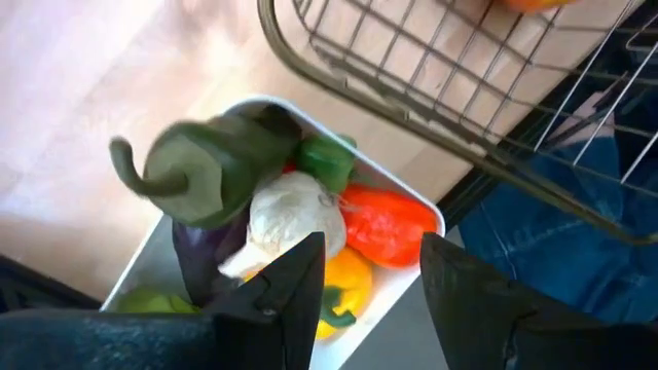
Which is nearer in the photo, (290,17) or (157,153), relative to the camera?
(157,153)

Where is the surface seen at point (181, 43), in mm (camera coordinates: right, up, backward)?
(-89, 86, -196)

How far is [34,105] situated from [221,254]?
0.472ft

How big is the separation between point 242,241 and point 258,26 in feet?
0.42

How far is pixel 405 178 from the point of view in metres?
0.26

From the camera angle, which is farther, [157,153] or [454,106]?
[454,106]

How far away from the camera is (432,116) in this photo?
0.808ft

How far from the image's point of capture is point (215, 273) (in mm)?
186

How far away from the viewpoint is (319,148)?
0.569 ft

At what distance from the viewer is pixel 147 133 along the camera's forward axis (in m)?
0.21

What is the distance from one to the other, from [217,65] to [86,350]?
0.650ft

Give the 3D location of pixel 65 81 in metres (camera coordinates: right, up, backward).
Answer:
(-0.155, 0.062, -0.191)

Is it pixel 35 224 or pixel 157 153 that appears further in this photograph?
pixel 35 224

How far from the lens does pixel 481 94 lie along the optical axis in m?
0.25

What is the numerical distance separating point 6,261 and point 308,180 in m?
0.22

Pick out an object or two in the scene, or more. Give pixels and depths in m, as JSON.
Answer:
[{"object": "white garlic bulb", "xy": [293, 210], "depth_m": 0.147}, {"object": "tray", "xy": [389, 305], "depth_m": 0.199}, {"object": "yellow pepper", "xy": [344, 288], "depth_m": 0.195}, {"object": "dark green pepper", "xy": [211, 163], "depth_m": 0.099}]

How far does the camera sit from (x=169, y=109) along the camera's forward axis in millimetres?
208

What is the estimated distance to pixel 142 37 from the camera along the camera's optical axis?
191 mm
